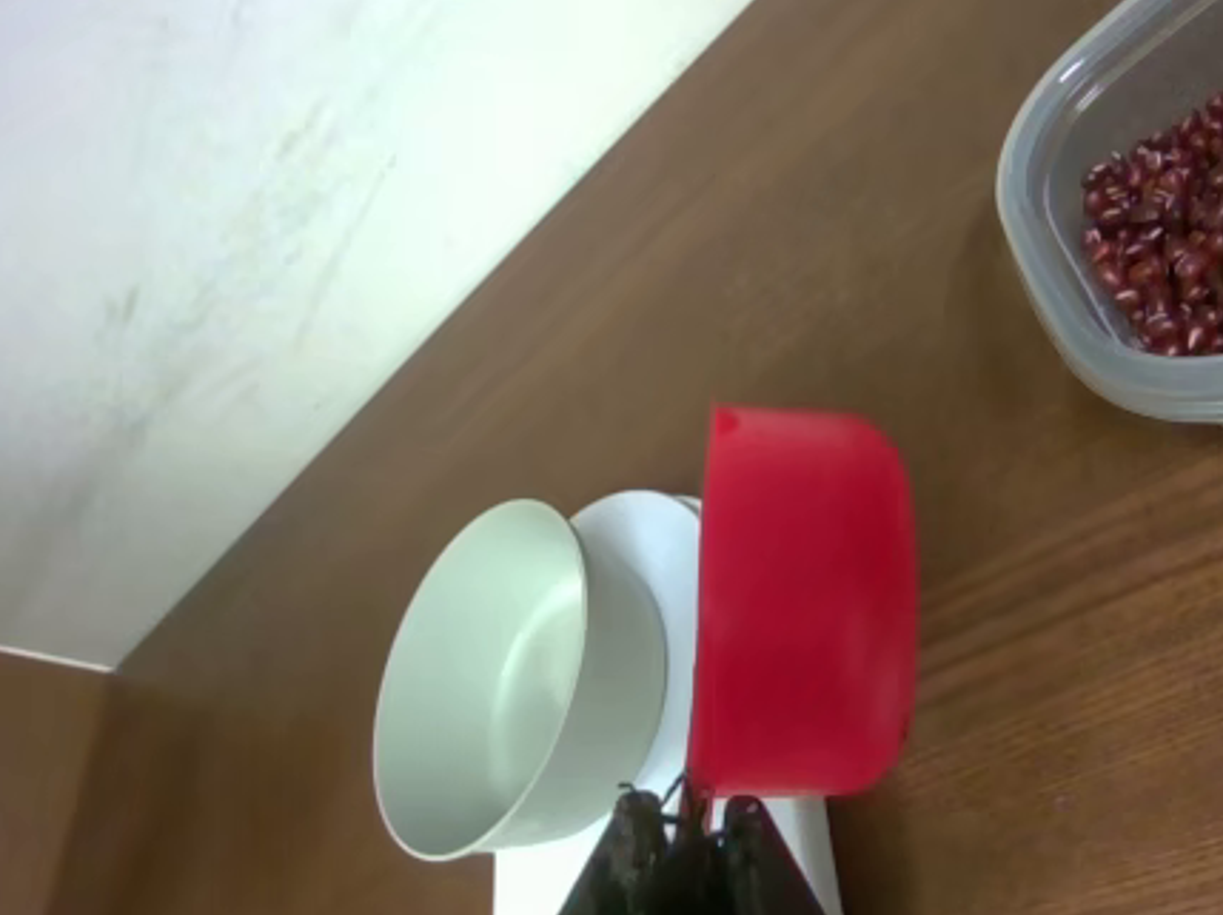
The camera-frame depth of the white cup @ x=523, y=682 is 14.1 inches.
